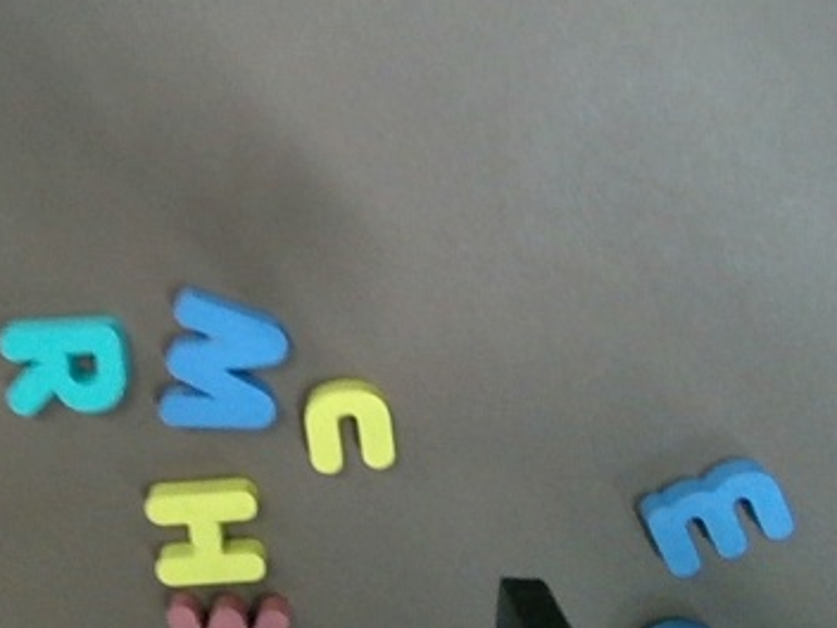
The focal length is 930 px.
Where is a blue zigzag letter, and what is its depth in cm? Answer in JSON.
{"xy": [243, 336], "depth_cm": 24.7}
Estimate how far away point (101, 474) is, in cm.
26.9
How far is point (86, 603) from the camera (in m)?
0.281
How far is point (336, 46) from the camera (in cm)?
23.3
